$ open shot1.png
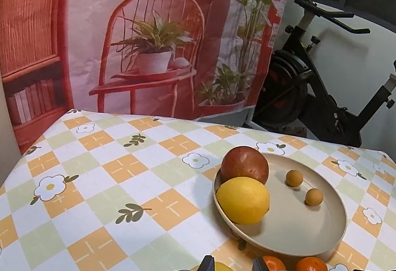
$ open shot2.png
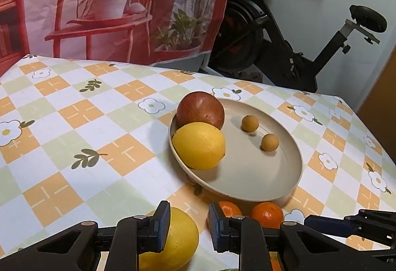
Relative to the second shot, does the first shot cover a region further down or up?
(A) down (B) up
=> (B)
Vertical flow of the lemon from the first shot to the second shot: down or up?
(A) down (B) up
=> (B)
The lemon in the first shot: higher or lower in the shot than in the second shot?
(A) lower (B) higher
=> (A)
